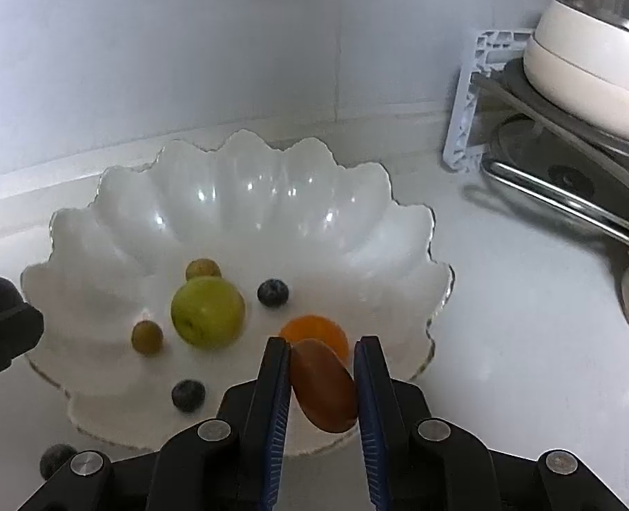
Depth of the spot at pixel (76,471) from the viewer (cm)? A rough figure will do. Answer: 6 cm
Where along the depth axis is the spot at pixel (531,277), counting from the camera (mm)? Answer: 346 mm
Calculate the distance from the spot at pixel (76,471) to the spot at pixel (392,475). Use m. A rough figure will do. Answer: 0.06 m
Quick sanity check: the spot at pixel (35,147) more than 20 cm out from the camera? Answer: Yes
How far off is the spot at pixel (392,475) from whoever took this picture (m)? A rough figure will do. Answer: 0.07 m
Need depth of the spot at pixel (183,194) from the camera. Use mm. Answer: 351 mm
